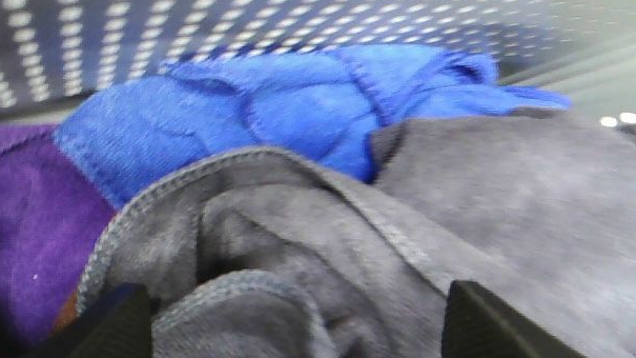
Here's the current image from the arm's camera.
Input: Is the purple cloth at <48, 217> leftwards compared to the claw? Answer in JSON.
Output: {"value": true}
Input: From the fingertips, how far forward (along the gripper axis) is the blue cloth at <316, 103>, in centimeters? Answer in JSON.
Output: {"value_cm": 9.0}
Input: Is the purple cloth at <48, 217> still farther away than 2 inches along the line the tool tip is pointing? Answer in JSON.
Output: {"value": true}
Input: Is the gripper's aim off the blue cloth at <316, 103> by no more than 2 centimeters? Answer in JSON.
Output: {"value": false}
